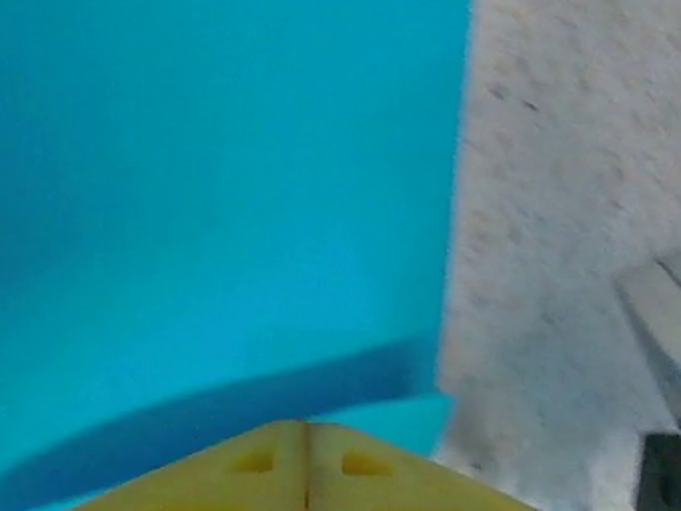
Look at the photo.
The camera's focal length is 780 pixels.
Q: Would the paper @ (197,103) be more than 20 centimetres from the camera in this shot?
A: no
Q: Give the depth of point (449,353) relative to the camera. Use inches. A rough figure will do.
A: roughly 7 inches
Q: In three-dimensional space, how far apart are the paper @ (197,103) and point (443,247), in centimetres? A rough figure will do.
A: roughly 7 centimetres
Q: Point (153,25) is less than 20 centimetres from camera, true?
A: yes
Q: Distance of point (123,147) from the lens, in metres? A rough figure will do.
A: roughly 0.12 metres
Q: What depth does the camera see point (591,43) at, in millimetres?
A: roughly 196 millimetres
